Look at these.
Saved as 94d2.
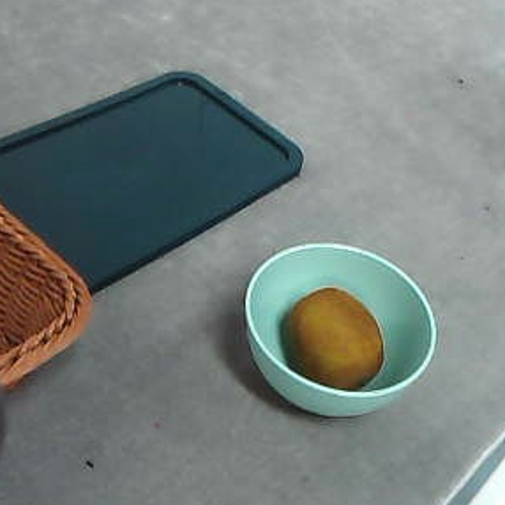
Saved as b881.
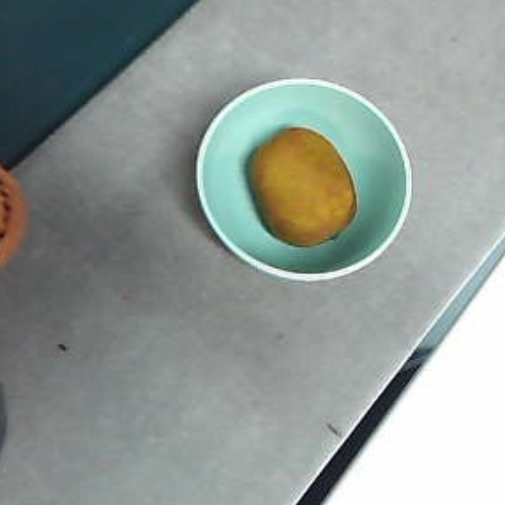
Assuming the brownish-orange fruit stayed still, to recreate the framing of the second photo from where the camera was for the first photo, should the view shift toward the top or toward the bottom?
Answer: toward the bottom
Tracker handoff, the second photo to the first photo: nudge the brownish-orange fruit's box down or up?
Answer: down
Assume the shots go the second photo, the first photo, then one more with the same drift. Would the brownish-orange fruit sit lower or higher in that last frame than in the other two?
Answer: lower
